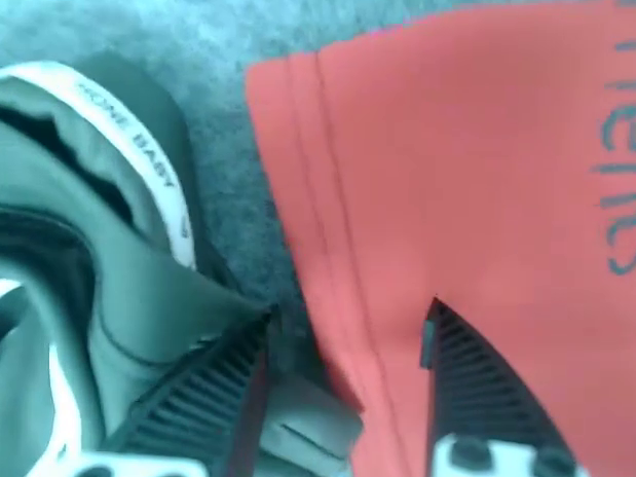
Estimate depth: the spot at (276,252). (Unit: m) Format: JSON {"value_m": 0.167}
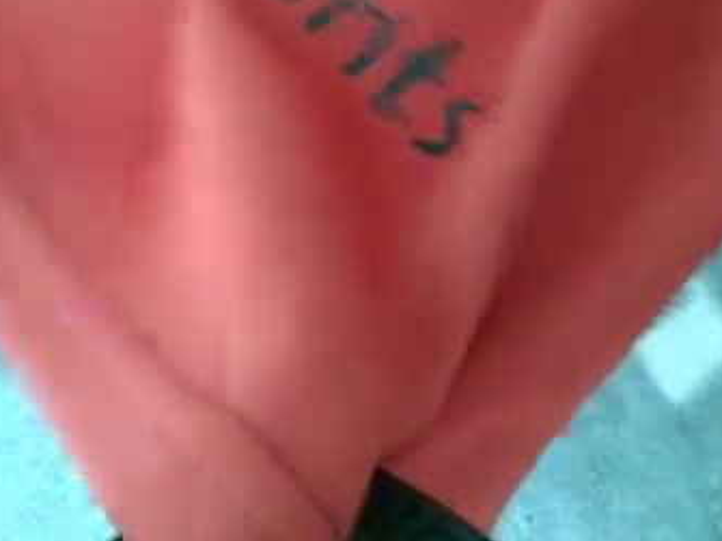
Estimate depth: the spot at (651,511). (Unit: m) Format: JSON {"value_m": 0.221}
